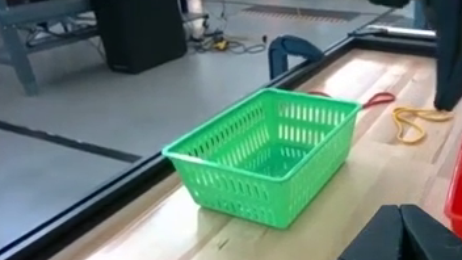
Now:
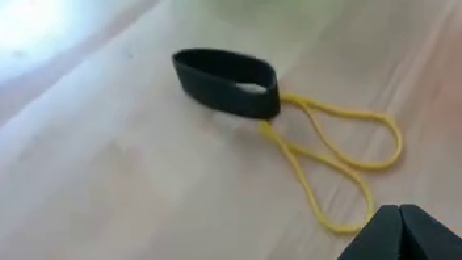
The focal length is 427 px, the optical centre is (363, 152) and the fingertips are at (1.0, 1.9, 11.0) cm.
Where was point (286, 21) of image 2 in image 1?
[291, 258]
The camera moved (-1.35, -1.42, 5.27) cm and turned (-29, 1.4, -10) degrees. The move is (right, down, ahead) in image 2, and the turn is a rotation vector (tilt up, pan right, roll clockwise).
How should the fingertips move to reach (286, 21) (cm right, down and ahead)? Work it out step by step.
In image 1: (291, 258)
Lens distortion: small
Without the rotation = (291, 258) rotated by (29, -1.4, 10) degrees = (281, 23)
Shift in x = 281 - 286 = -5 px, too small to triangulate
Estimated depth ~ 24.8 cm
Right of the camera = (x - centre x) * depth / focal length = (286 - 363) * 24.8 / 427 = -4.5 cm
Down from the camera = (y - centre y) * depth / focal length = (21 - 152) * 24.8 / 427 = -7.6 cm
From the fingertips = (right, down, depth) - fingertips = (-4.5, -7.6, 24.8) - (1.0, 1.9, 11.0) = (-5.5, -9.5, 13.8) cm
If I closed now, would that point be between the fingertips? no
